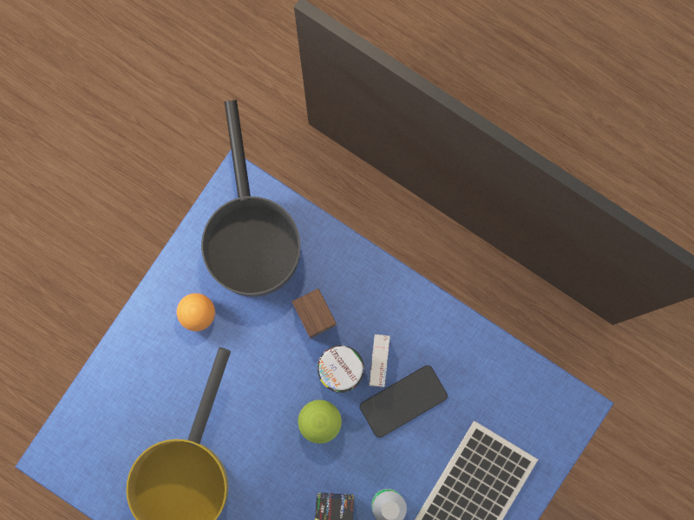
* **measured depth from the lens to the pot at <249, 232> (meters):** 3.16
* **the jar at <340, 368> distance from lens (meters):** 3.04
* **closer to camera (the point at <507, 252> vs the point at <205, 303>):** point at <205, 303>
